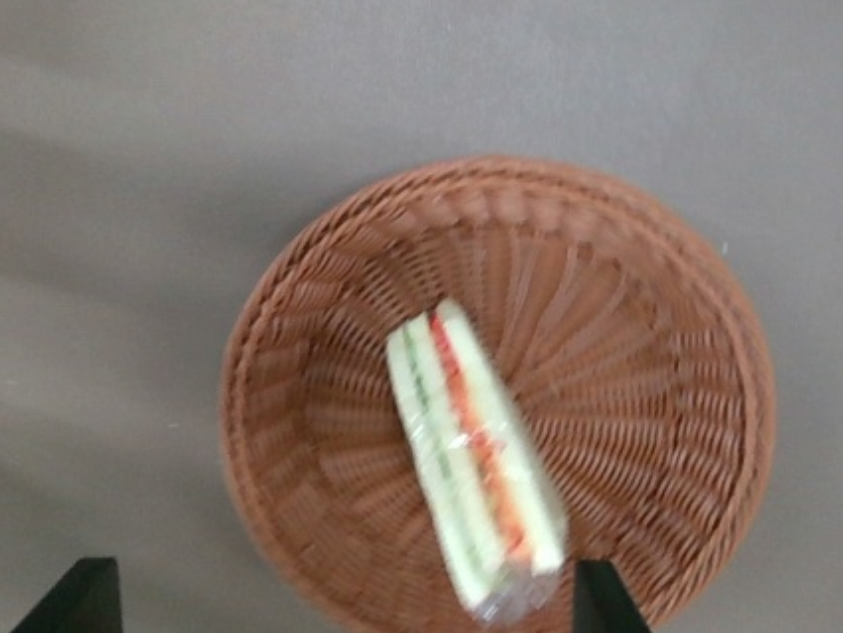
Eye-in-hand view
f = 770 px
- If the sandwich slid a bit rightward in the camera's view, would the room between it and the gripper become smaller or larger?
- larger
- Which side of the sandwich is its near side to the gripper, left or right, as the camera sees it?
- left
